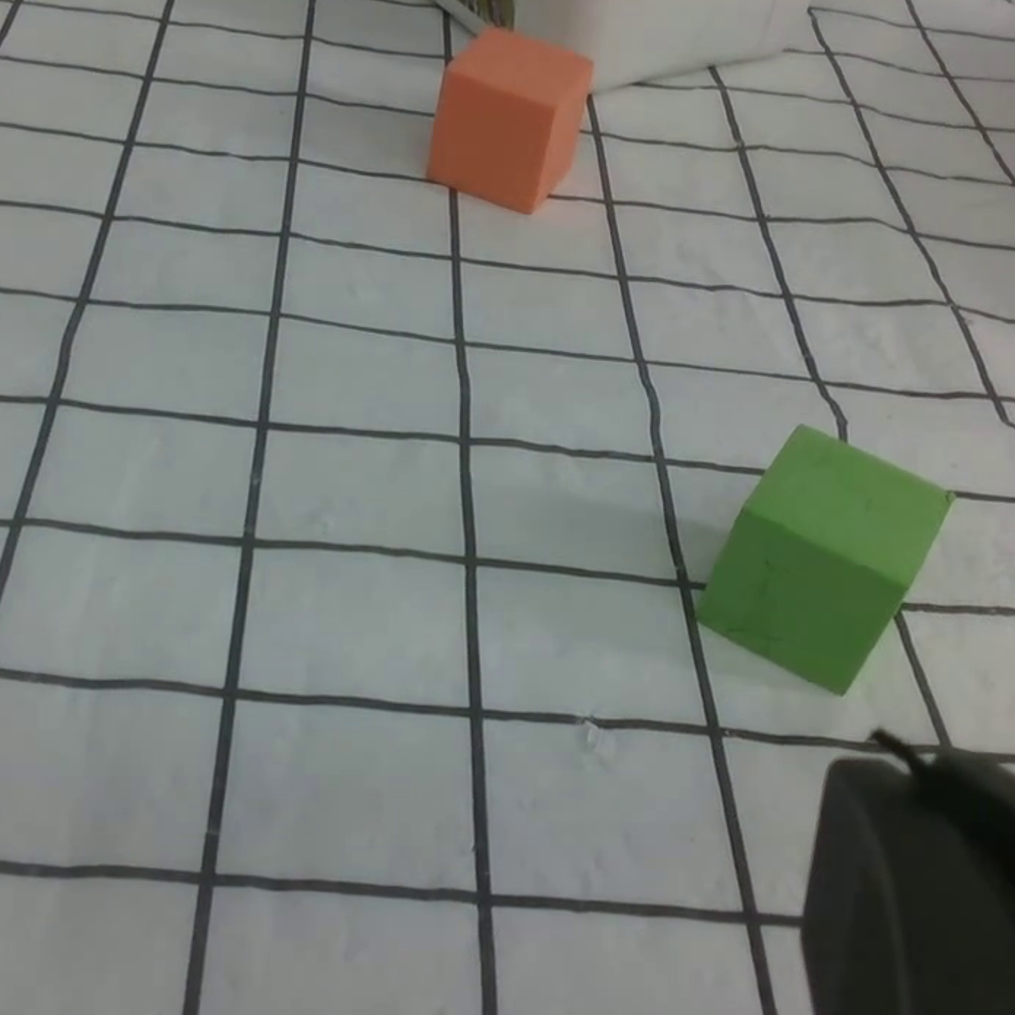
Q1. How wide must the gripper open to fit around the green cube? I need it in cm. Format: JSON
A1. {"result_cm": 3.5}

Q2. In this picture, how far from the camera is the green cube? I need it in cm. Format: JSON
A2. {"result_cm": 26.1}

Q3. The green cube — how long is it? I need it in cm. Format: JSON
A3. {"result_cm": 5.0}

